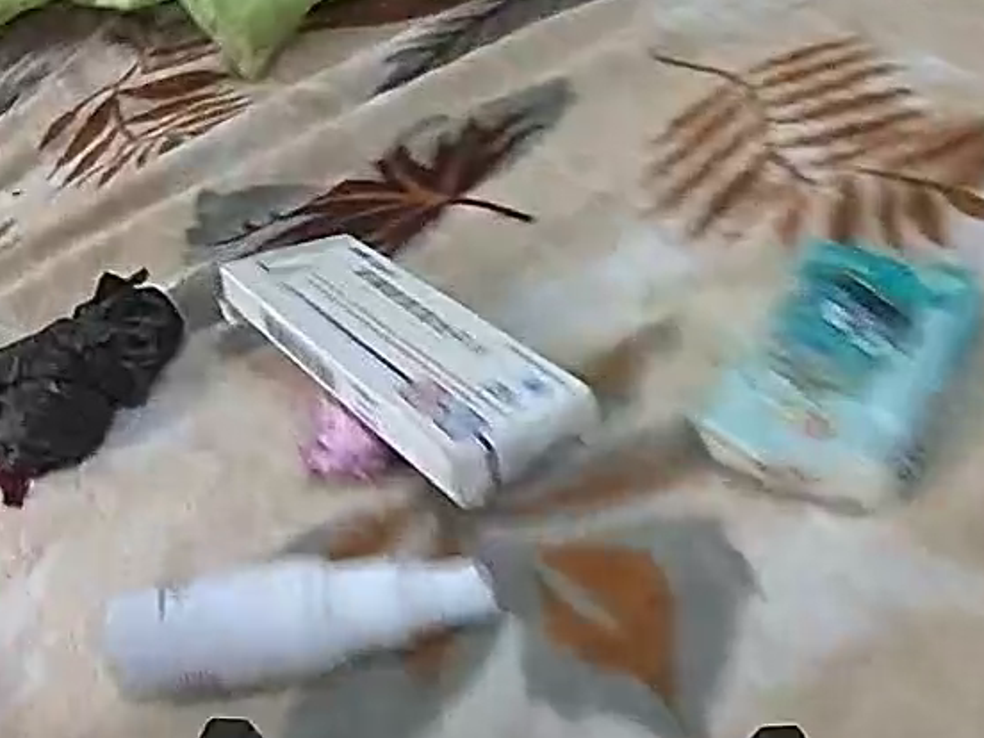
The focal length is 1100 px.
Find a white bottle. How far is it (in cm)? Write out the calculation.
Position in the image: (287, 617)
Endpoints: (287, 557), (312, 681)
Apparent size = √((312 - 287)² + (681 - 557)²) = 126 px
True size ≈ 3.2 cm
Depth = focal length × true size / apparent size = 1100 × 3.2 / 126 = 27.9 cm
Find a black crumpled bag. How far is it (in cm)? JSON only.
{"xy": [73, 368], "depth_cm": 34.0}
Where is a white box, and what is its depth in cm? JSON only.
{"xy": [412, 368], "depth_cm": 29.1}
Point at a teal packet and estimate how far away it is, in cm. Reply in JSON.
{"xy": [849, 368], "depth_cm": 26.1}
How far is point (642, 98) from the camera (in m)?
0.412
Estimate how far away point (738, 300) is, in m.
0.315
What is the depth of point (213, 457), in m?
0.337
